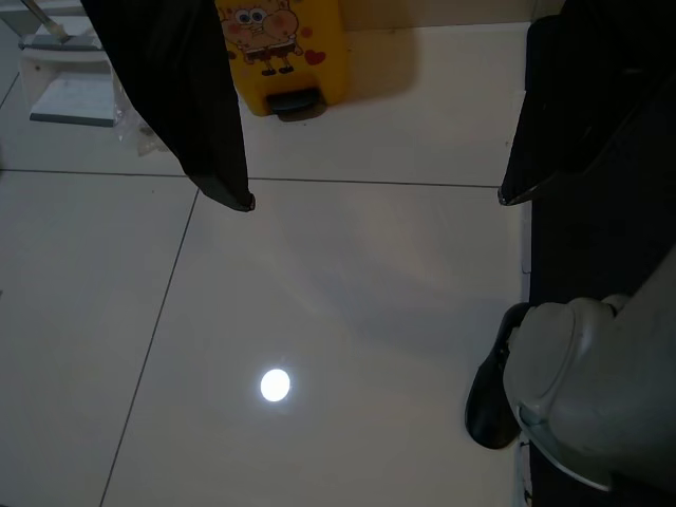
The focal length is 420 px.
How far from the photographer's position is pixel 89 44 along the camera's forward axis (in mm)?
881

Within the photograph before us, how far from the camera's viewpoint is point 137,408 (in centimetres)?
63.7

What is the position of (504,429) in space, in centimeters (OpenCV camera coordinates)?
(20.0, 20.8, 50.8)

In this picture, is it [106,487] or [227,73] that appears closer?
[227,73]

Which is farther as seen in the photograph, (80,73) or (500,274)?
(80,73)

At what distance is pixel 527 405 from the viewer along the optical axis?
28.8 centimetres

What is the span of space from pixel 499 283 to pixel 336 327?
0.812 ft

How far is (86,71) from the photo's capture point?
0.91 m

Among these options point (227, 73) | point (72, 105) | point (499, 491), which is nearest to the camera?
point (227, 73)

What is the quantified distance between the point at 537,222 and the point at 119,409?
69.7 cm

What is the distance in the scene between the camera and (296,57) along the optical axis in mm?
658

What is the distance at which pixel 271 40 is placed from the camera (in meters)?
0.62

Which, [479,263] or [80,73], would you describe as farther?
[80,73]

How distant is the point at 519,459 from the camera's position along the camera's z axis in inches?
20.81

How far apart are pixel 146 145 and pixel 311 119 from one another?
329 millimetres

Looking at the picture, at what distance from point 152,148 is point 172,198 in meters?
0.13

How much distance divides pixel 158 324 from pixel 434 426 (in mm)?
452

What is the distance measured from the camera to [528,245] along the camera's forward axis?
63.3 centimetres

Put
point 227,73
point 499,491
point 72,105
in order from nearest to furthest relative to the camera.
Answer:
point 227,73
point 499,491
point 72,105

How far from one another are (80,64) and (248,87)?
0.48 metres

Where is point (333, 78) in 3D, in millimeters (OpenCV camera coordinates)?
(-11, -307, 718)

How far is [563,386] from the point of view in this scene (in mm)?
253

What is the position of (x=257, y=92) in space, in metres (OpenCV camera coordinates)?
(-0.141, -0.284, 0.720)
